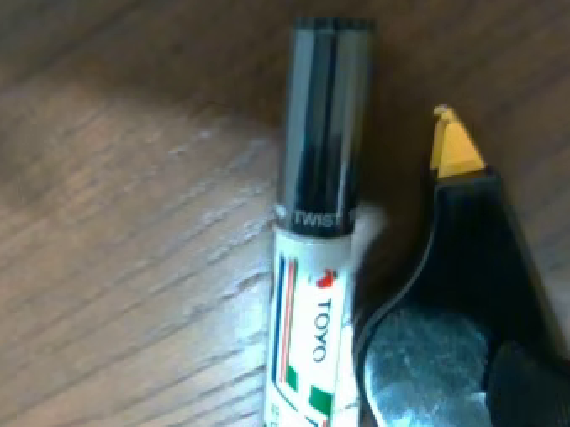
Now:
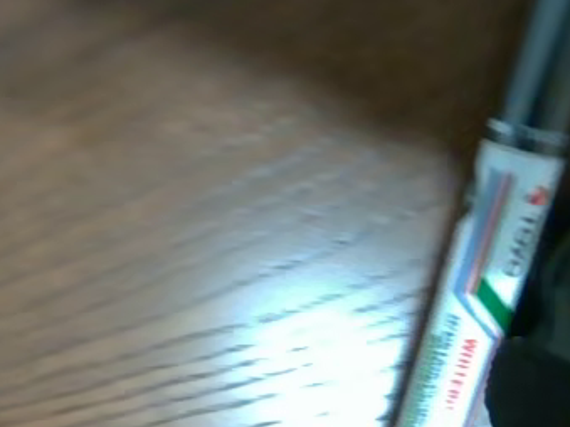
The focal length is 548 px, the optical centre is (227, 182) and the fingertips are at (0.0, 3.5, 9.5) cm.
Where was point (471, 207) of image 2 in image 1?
[272, 292]
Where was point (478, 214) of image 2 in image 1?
[277, 301]
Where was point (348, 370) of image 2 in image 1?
out of view
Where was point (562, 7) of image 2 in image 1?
[310, 83]
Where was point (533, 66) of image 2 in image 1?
[296, 146]
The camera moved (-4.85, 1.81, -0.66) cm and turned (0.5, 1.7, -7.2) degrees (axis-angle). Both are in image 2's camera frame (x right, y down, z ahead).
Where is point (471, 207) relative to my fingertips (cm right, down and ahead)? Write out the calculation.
Same point in image 1: (272, 292)
Lens distortion: small
Corrected for the turn = (272, 292) rotated by (-0.5, -1.7, 7.2) degrees = (241, 301)
Parallax in x = 241 − 471 = -230 px
Pixels from centre = 241 − 227 = 14 px
Depth = (focal length × move right − pixels from centre × move ahead) / parallax = (548 × (-4.85) − 14 × (-0.66)) / (-230) = (-2657.8 − (-9.24)) / (-230) = -2648.56 / (-230) = 11.5 cm
Right of the camera = (x − centre x) × depth / focal length = (471 − 227) × 11.5 / 548 = 5.1 cm
Down from the camera = (y − centre y) × depth / focal length = (207 − 182) × 11.5 / 548 = 0.5 cm
From the fingertips = (right, down, depth) − fingertips = (5.1, 0.5, 11.5) − (0.0, 3.5, 9.5) = (5.1, -3.0, 2.0) cm
Would closing now pinch that exact spot? no
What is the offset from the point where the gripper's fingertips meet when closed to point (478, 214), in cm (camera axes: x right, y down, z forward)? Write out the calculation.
Same point in image 1: (277, 301)
Lens distortion: small
Corrected for the turn = (277, 301) rotated by (-0.5, -1.7, 7.2) degrees = (245, 310)
Parallax in x = 245 − 478 = -233 px
Pixels from centre = 245 − 227 = 18 px
Depth = (focal length × move right − pixels from centre × move ahead) / parallax = (548 × (-4.85) − 18 × (-0.66)) / (-233) = (-2657.8 − (-11.88)) / (-233) = -2645.92 / (-233) = 11.4 cm
Right of the camera = (x − centre x) × depth / focal length = (478 − 227) × 11.4 / 548 = 5.2 cm
Down from the camera = (y − centre y) × depth / focal length = (214 − 182) × 11.4 / 548 = 0.7 cm
From the fingertips = (right, down, depth) − fingertips = (5.2, 0.7, 11.4) − (0.0, 3.5, 9.5) = (5.2, -2.8, 1.9) cm
Would closing now pinch that exact spot? no
